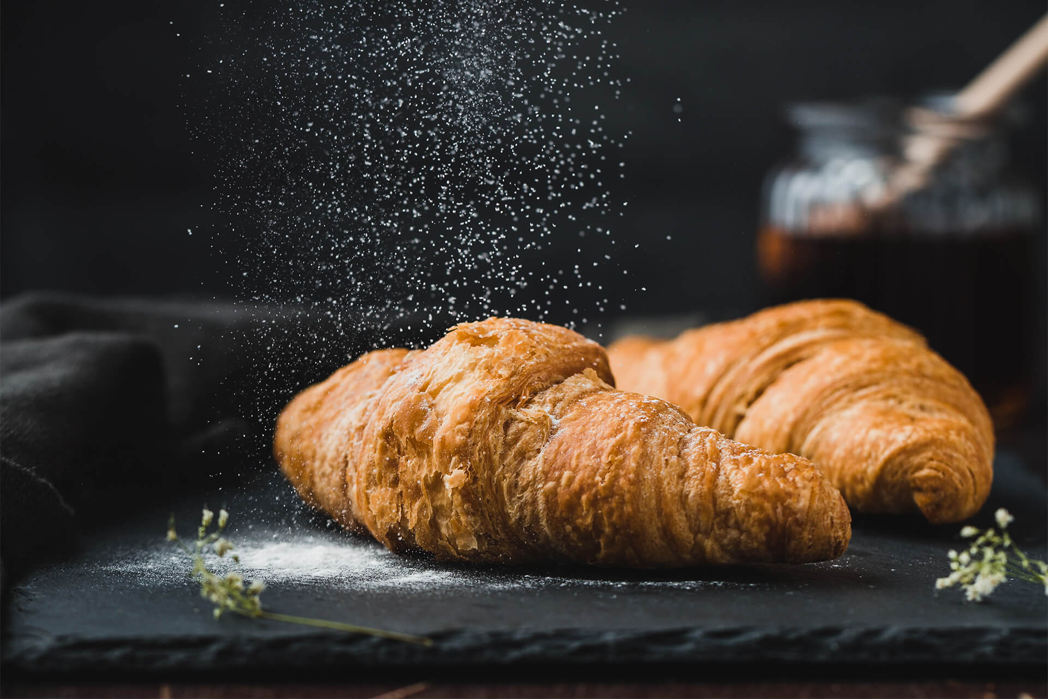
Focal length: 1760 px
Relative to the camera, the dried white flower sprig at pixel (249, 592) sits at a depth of 15.9 inches.
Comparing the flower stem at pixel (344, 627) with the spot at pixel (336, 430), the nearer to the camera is the flower stem at pixel (344, 627).
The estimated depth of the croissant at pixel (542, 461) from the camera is 16.9 inches.
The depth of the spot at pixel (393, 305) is 18.3 inches.
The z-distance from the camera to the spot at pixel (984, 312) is 24.0 inches.
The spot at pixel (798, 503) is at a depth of 16.4 inches.
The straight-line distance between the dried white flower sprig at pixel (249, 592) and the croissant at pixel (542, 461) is 3.0 inches.
